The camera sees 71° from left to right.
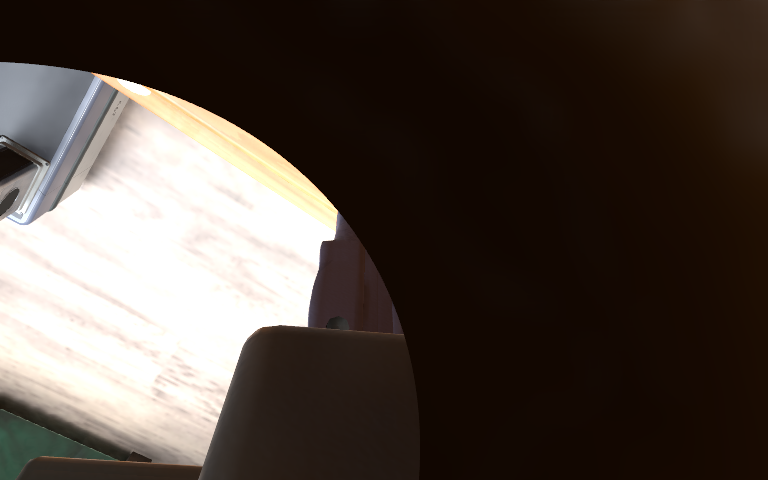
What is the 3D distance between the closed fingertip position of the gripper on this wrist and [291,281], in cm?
138.5

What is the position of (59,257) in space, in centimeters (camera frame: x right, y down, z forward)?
(-88.7, 4.8, 146.3)

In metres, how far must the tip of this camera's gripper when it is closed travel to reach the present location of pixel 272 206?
1.292

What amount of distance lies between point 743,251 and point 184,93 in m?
0.034

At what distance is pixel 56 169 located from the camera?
109.9cm

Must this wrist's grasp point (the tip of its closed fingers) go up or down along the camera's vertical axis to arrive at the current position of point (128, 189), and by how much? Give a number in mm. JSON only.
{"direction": "up", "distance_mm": 122}

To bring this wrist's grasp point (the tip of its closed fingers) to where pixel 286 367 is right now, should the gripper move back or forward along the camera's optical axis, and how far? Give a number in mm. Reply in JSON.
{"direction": "back", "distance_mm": 123}

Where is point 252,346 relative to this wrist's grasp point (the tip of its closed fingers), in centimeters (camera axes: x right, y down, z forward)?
(-0.9, 1.9, -12.1)

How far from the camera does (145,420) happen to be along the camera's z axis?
5.632 ft

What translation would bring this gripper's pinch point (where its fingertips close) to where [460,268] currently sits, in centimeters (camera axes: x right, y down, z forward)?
(0.6, 1.1, -14.6)

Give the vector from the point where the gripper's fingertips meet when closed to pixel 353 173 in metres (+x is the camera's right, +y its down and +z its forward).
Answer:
(0.002, 0.007, -0.148)

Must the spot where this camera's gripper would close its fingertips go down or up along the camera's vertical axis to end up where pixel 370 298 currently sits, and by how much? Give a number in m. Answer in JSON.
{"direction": "down", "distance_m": 0.022}

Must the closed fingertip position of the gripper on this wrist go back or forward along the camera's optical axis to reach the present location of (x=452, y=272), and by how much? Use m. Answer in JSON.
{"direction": "back", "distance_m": 0.147}

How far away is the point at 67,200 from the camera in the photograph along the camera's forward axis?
1395 millimetres

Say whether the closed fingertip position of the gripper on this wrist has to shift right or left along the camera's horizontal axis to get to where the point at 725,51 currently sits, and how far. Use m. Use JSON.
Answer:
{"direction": "right", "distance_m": 0.030}

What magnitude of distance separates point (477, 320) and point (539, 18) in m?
0.019

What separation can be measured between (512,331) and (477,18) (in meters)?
0.016

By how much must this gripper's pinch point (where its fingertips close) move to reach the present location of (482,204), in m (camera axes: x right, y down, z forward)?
(0.007, 0.008, -0.145)

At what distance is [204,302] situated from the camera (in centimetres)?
154.1

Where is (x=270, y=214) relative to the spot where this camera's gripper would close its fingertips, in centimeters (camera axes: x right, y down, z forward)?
(-30.1, -5.9, 126.6)
